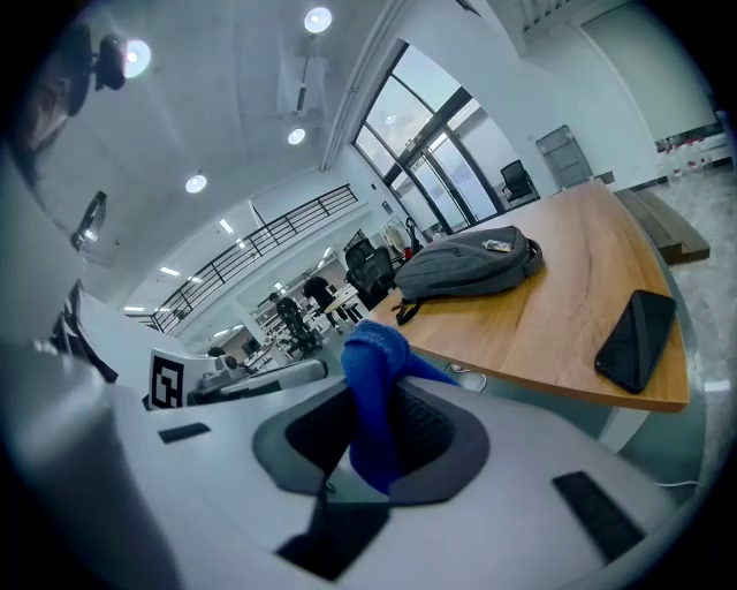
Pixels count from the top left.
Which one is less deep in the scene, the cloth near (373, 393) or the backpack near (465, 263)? cloth
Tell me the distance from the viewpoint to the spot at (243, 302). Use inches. 182.0
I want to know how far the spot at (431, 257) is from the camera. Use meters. 0.519
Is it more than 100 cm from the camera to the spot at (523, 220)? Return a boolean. False
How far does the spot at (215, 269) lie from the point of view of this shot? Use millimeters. 4085
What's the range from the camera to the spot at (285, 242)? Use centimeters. 473.1
